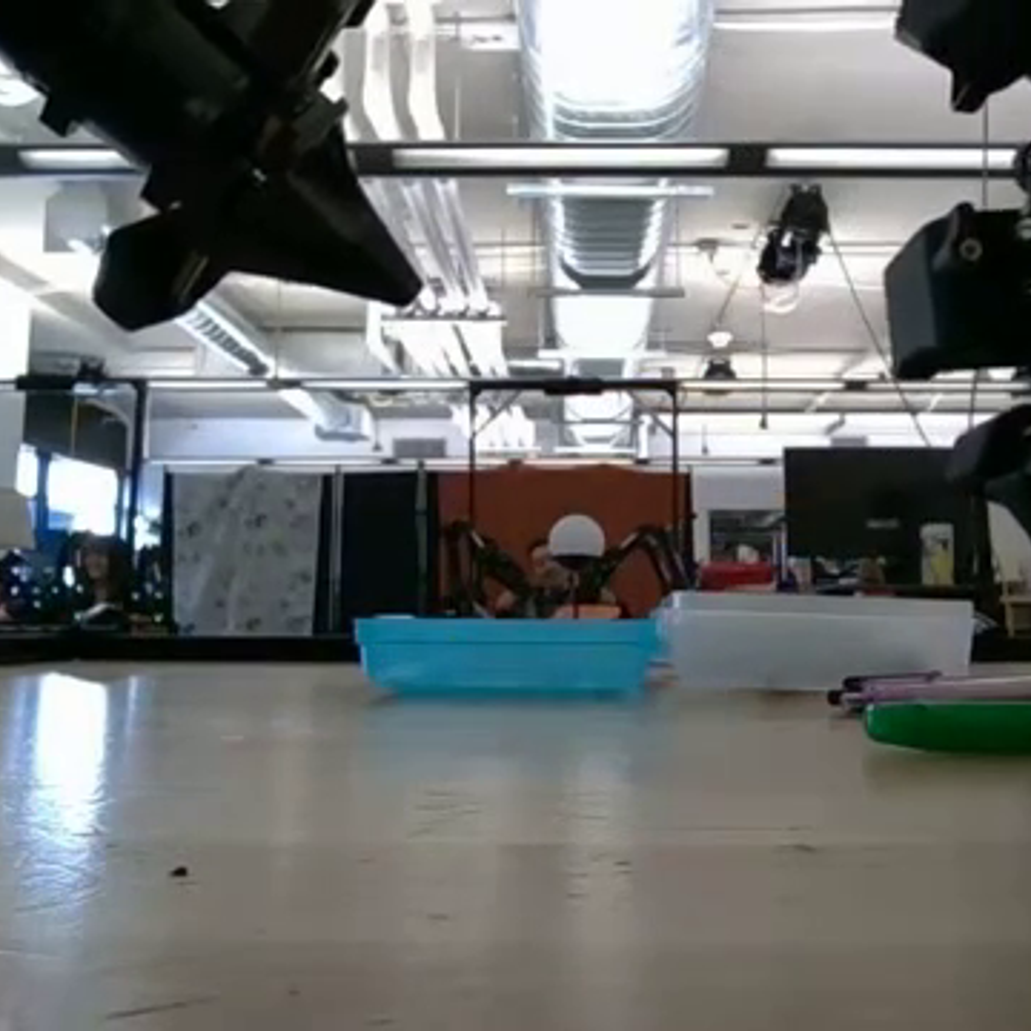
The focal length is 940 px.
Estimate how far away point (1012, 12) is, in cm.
21.4
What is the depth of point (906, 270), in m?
0.24
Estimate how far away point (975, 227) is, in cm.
22.2
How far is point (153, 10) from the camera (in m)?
0.34
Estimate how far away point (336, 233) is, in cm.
36.9
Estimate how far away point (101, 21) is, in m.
0.33
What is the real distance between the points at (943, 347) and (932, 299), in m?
0.01
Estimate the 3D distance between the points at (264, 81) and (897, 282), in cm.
23.4
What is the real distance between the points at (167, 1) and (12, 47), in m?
0.06
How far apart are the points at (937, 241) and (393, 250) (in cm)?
24.0
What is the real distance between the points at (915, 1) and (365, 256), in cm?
22.6
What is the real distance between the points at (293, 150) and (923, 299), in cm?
23.3
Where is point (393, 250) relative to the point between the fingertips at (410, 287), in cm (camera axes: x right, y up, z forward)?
-0.6, 1.4, -0.8
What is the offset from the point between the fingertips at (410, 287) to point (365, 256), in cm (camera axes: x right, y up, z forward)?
-1.4, 0.7, -2.3
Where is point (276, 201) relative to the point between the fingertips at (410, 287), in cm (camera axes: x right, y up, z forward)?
-4.2, 2.1, -4.7
